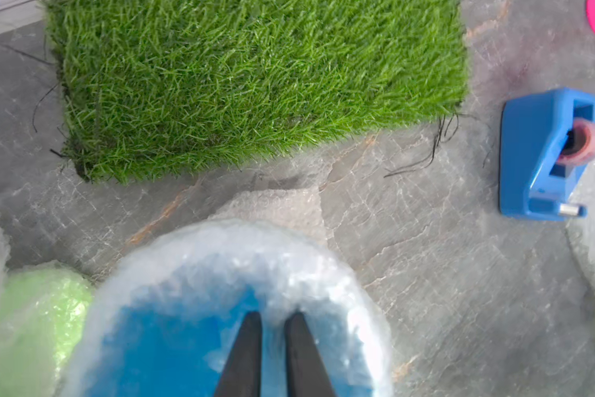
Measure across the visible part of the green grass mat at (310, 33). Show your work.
Actual size: about 32.5 cm
Opposite edges: (59, 72), (460, 11)
Size in the image = sqrt((460 - 59)^2 + (72 - 11)^2) = 406 px
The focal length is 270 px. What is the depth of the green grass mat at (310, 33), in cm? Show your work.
Depth = focal length * actual size / size in the image = 270 * 32.5 / 406 = 21.6 cm
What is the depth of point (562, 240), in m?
0.292
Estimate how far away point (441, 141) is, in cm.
27.6
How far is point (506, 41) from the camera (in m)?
0.294
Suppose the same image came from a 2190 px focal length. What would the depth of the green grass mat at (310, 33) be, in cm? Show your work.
Depth = focal length * actual size / size in the image = 2190 * 32.5 / 406 = 175.3 cm
